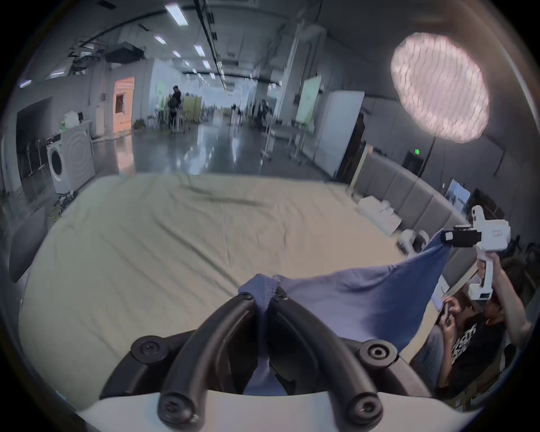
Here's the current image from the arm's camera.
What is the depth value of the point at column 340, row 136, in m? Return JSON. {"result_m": 2.679}
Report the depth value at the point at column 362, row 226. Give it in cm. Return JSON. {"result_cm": 78.5}
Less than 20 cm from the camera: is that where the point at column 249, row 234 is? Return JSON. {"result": false}
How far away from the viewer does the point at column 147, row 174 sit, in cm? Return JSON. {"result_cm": 74.6}
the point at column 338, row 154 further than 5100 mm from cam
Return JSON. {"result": false}
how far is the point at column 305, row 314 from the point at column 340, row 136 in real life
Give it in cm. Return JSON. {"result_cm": 335.1}
